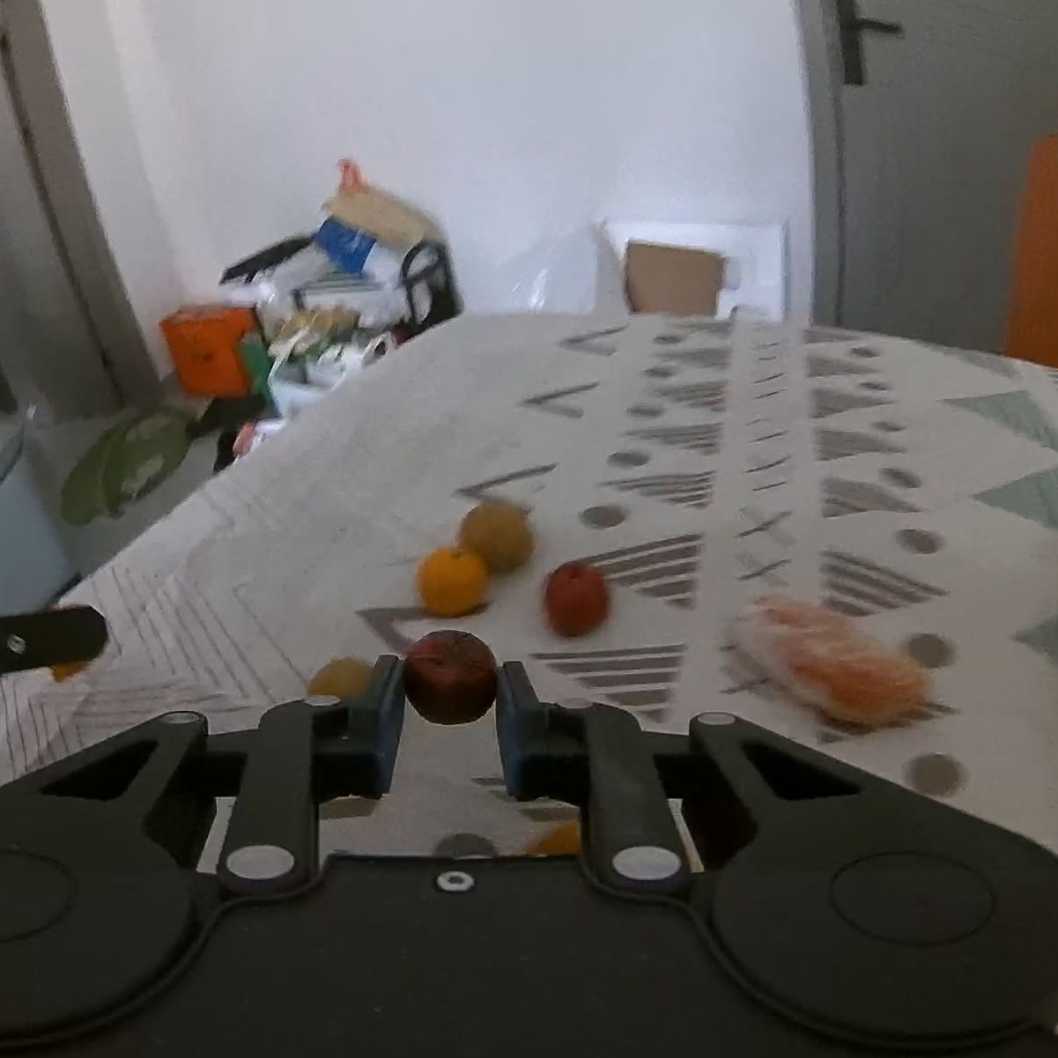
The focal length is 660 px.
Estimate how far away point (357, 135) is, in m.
1.70
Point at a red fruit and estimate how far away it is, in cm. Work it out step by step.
Location: (575, 592)
Opposite edges: (577, 562), (577, 636)
Apparent size = 636 - 562 = 74 px
Actual size ≈ 2.5 cm
Distance = focal length · actual size / apparent size = 660 · 2.5 / 74 = 22.3 cm
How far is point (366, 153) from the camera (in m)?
1.73
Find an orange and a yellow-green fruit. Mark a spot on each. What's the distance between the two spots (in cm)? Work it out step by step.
Orange: at (453, 575), depth ≈ 23.3 cm
Yellow-green fruit: at (497, 532), depth ≈ 24.5 cm
Gap in the image plane ≈ 2.2 cm
Depth gap = 24.5 - 23.3 = 1.2 cm
Total distance = √(gap in the image plane² + depth gap²) = √(2.2² + 1.2²) = 2.5 cm
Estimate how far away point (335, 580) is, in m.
0.27
